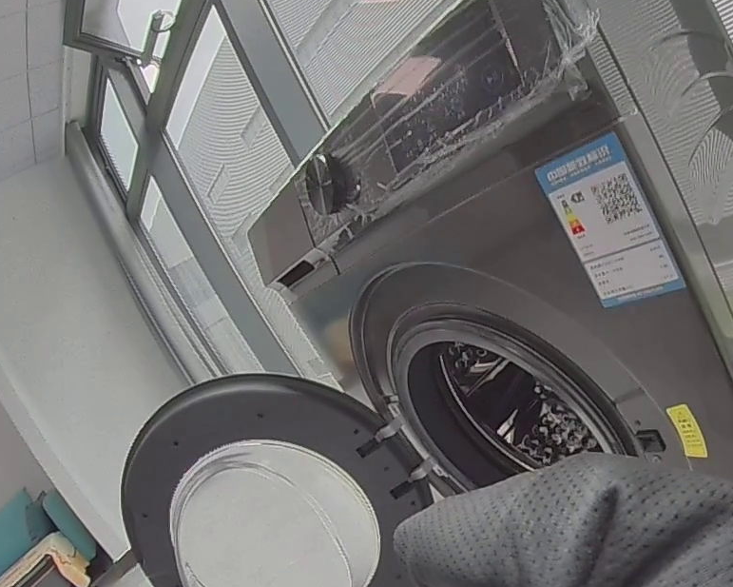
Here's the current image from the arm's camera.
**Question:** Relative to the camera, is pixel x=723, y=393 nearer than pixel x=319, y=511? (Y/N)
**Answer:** Y.

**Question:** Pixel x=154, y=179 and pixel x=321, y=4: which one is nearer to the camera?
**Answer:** Pixel x=321, y=4.

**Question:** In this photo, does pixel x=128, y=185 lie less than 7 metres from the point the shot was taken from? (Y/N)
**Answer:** Y.

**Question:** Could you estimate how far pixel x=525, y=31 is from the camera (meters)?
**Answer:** 0.264 metres.

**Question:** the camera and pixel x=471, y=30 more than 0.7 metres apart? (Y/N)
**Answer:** N.

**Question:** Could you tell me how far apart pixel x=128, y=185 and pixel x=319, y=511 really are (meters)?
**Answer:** 3.832 metres.

